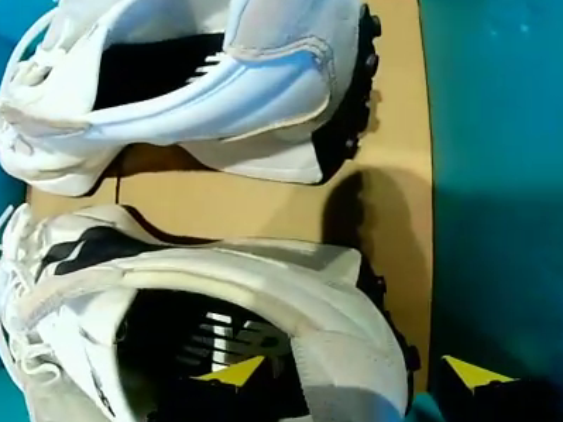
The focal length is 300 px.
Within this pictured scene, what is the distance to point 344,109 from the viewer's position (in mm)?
120

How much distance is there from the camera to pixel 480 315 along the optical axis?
0.095 meters

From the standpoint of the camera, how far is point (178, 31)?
13.9 centimetres

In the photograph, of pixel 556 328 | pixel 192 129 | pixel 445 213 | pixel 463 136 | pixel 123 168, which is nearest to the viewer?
pixel 556 328

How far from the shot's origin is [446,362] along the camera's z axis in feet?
0.269

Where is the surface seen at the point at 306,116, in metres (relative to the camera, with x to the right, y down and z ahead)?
(0.008, -0.035, 0.105)

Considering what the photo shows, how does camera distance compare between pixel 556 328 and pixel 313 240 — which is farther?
pixel 313 240

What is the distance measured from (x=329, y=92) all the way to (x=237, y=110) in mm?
32

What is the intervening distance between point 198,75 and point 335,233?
11.4cm

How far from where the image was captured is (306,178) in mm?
156

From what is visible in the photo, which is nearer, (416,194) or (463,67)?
(463,67)

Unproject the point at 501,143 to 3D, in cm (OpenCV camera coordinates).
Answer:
(7.6, -2.8, 8.3)

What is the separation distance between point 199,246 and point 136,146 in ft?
0.288

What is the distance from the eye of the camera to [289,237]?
0.546ft

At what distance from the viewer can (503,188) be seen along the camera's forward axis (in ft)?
0.272

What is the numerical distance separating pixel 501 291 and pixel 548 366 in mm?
36

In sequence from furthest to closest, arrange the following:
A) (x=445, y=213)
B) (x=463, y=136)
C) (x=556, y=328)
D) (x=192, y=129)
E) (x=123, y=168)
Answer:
1. (x=123, y=168)
2. (x=445, y=213)
3. (x=463, y=136)
4. (x=192, y=129)
5. (x=556, y=328)

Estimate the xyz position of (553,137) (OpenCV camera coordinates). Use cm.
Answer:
(7.1, -2.4, 5.4)

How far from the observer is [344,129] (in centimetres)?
13.8

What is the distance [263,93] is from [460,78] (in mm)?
97

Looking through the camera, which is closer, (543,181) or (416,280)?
(543,181)

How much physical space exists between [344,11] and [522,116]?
6.4 cm

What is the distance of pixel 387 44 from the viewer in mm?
166
